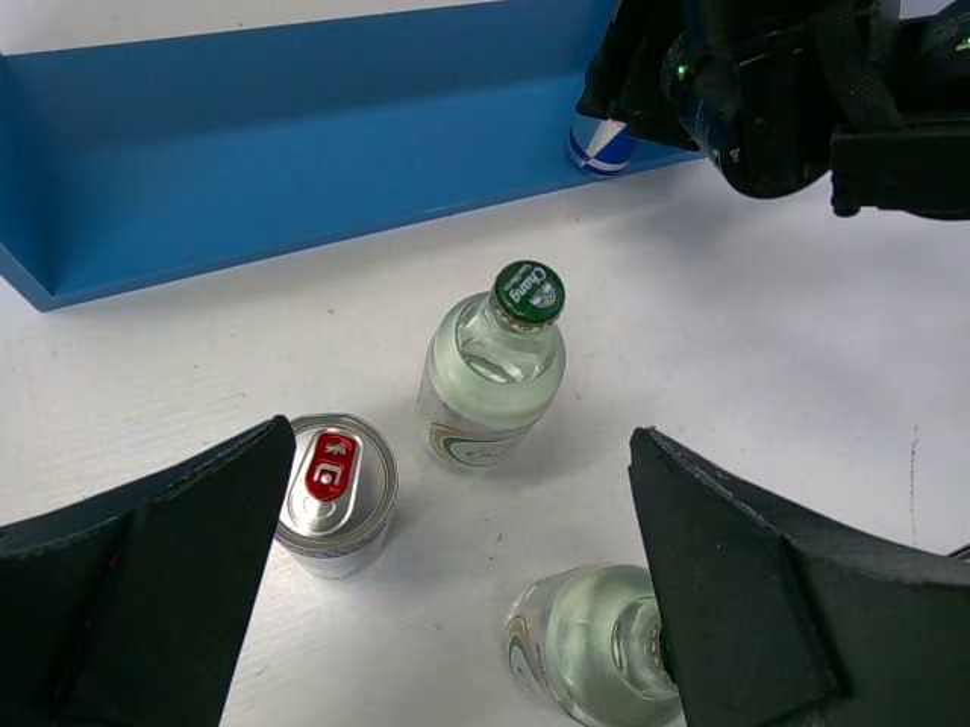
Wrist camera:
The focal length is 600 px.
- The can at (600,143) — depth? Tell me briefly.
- Around 430 mm.
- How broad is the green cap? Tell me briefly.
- Close to 27 mm.
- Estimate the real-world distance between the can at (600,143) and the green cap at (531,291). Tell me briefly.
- Looks like 258 mm.
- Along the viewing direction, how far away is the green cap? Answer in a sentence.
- Its depth is about 221 mm.
